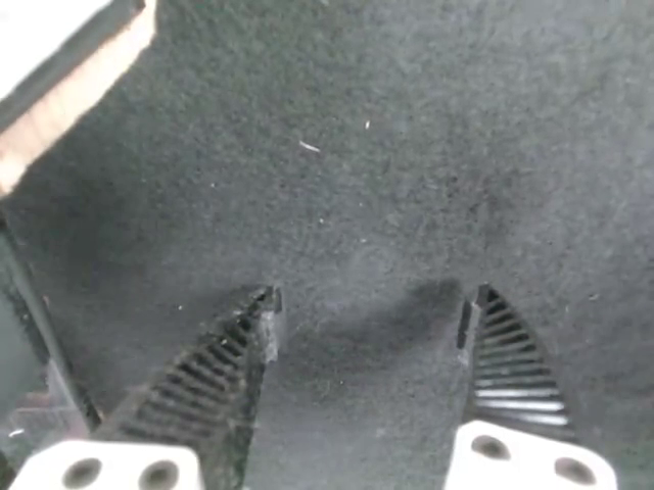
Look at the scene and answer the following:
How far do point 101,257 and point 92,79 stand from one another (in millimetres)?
48

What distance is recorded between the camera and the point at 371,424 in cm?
16.0

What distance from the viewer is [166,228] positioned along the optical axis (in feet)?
0.40

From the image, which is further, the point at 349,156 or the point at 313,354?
the point at 313,354

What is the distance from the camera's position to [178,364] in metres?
0.10

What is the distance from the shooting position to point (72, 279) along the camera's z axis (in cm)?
13.1

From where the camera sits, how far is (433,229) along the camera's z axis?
0.12m

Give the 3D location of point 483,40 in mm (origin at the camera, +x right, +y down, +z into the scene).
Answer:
(34, -41, 98)

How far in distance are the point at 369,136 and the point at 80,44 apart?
0.06 metres

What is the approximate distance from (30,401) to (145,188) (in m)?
0.09

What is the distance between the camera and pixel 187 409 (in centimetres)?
8.8

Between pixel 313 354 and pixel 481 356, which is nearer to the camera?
pixel 481 356

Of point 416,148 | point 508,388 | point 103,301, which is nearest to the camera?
point 508,388

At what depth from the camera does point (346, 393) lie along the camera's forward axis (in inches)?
6.01

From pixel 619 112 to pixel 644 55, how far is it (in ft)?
0.04

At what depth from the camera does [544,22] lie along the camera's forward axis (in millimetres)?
96

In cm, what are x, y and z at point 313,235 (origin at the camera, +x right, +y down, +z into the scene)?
(-0.2, -0.1, 12.2)

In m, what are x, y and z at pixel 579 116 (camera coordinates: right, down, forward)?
(0.058, -0.027, 0.106)

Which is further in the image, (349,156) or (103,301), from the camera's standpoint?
(103,301)

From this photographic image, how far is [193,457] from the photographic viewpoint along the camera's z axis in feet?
0.24

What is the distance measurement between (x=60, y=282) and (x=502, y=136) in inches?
4.85

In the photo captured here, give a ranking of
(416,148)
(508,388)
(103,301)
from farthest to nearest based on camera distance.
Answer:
(103,301), (416,148), (508,388)

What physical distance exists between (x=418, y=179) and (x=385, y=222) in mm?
14
